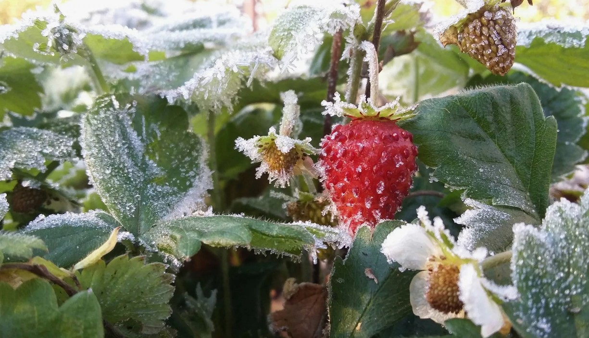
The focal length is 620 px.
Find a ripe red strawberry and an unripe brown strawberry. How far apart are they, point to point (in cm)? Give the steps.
Ripe red strawberry: pixel (368, 170), depth ≈ 8.6 cm
Unripe brown strawberry: pixel (486, 37), depth ≈ 8.6 cm
Offset across the image ≈ 2.5 cm
Depth offset = 8.6 - 8.6 = 0.0 cm
Total distance = sqrt(offset across the image^2 + depth offset^2) = sqrt(2.5^2 + 0.0^2) = 2.5 cm
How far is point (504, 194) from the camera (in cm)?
8.8
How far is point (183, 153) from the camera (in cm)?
10.4
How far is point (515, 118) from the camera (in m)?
0.091
